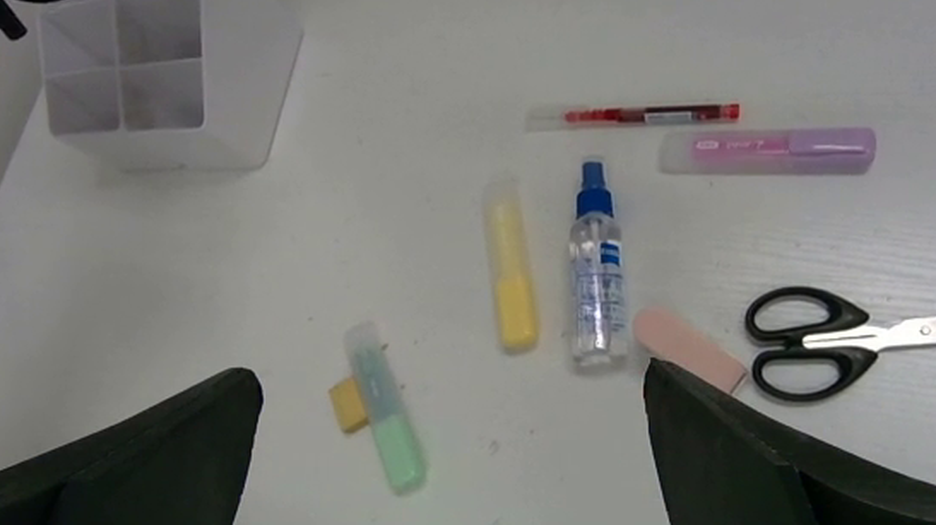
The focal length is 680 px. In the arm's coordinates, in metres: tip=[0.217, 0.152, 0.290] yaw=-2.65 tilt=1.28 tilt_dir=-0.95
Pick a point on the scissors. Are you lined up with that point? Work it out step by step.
Scissors: pixel (841, 341)
Where the gripper would land if lowered vertically: (653, 489)
Offset right in the image ≈ 0.108 m
Offset up in the image ≈ 0.072 m
Image right, in the arm's axes = (cos(yaw), sin(yaw)) = (cos(-2.65), sin(-2.65)) = (-0.882, -0.472)
Image up, in the arm's axes = (-sin(yaw), cos(yaw)) = (0.472, -0.882)
Move = offset right × image right + offset up × image up = 0.108 × (-0.882, -0.472) + 0.072 × (0.472, -0.882) = (-0.061, -0.114) m
New position = tip + move = (0.217, 0.152) + (-0.061, -0.114) = (0.156, 0.038) m
Length of the move = √((-0.061)² + (-0.114)²) = 0.129 m
Lined up (within 0.02 m)? 0.129 ≥ 0.02, so no
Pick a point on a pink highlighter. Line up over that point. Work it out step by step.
Pink highlighter: pixel (841, 151)
Where the gripper would land if lowered vertically: (653, 489)
Offset right in the image ≈ 0.127 m
Offset up in the image ≈ 0.177 m
Image right, in the arm's axes = (cos(yaw), sin(yaw)) = (cos(-2.65), sin(-2.65)) = (-0.882, -0.472)
Image up, in the arm's axes = (-sin(yaw), cos(yaw)) = (0.472, -0.882)
Move = offset right × image right + offset up × image up = 0.127 × (-0.882, -0.472) + 0.177 × (0.472, -0.882) = (-0.028, -0.216) m
New position = tip + move = (0.217, 0.152) + (-0.028, -0.216) = (0.189, -0.064) m
Length of the move = √((-0.028)² + (-0.216)²) = 0.218 m
Already lined up (within 0.02 m)? 0.218 ≥ 0.02, so no
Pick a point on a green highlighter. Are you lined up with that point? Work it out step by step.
Green highlighter: pixel (396, 442)
Where the gripper would land if lowered vertically: (653, 489)
Offset right in the image ≈ -0.157 m
Offset up in the image ≈ 0.035 m
Image right, in the arm's axes = (cos(yaw), sin(yaw)) = (cos(-2.65), sin(-2.65)) = (-0.882, -0.472)
Image up, in the arm's axes = (-sin(yaw), cos(yaw)) = (0.472, -0.882)
Move = offset right × image right + offset up × image up = -0.157 × (-0.882, -0.472) + 0.035 × (0.472, -0.882) = (0.155, 0.043) m
New position = tip + move = (0.217, 0.152) + (0.155, 0.043) = (0.372, 0.195) m
Length of the move = √(0.155² + 0.043²) = 0.161 m
Lined up (within 0.02 m)? 0.161 ≥ 0.02, so no
